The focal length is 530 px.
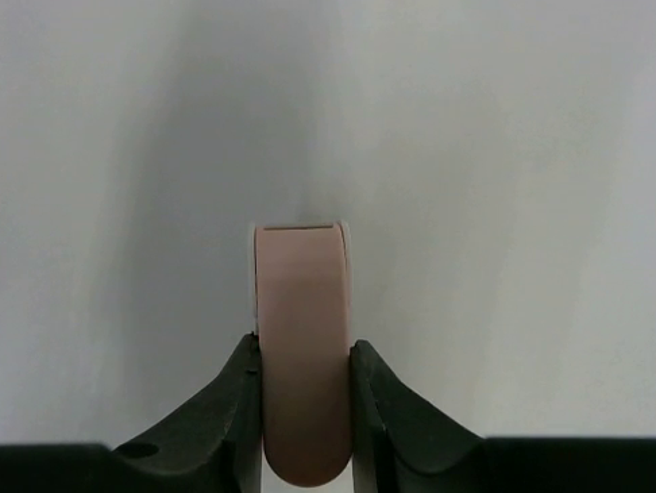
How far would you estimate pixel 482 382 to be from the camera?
197 millimetres

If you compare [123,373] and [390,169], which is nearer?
[123,373]

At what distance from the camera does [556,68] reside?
0.208 m

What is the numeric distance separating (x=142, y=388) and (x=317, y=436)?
0.079 metres

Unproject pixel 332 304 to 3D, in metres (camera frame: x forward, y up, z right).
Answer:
(0.130, -0.014, 0.001)

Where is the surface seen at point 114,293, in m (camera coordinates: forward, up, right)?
(0.174, -0.016, -0.071)

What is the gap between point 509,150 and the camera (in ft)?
0.666

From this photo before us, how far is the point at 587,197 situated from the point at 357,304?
10.1 cm

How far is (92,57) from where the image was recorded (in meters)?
0.177

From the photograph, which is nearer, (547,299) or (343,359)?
(343,359)

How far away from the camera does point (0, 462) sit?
0.033m

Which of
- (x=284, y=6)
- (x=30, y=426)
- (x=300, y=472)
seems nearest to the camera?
(x=300, y=472)

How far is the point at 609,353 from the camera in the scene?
0.682ft

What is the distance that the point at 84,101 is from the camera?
0.576 feet

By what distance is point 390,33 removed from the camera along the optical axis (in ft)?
0.644

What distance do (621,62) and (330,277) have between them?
0.163m

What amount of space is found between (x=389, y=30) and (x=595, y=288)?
126mm

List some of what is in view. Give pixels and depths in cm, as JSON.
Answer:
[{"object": "worktop", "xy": [552, 147], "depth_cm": 20.7}, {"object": "pink eraser", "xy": [303, 311], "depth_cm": 12.8}]
